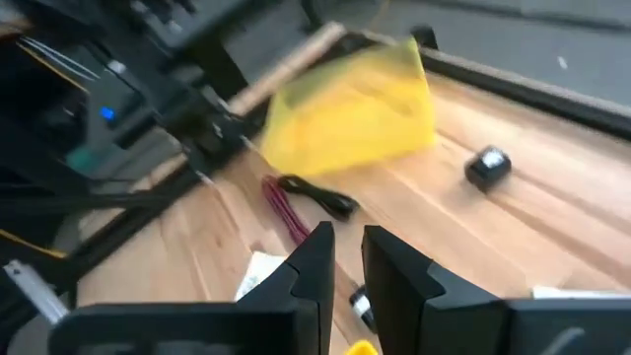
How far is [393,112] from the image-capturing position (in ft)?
1.738

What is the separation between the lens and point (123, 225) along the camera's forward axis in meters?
0.636

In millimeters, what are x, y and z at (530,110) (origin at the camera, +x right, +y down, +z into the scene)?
(281, -92, 423)

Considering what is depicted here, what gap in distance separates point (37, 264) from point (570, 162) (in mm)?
832

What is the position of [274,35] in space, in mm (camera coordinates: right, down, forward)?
(-413, -1305, 2871)

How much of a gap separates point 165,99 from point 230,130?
140 mm

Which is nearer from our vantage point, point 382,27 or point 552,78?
point 552,78

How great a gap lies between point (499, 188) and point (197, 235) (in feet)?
1.532

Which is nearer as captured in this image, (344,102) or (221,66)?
(344,102)

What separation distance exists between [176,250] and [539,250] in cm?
52.4

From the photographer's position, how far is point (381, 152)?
47.7 cm

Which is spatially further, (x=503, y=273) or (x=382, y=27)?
(x=382, y=27)

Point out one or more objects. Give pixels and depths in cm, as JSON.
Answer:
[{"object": "block", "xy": [487, 165], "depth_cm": 36.5}]

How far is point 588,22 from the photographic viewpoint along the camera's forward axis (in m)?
1.673

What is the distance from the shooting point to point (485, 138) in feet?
1.400

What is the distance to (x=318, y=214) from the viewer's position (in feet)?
1.529

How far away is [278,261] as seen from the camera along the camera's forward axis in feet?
1.412

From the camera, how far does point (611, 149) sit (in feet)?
1.145
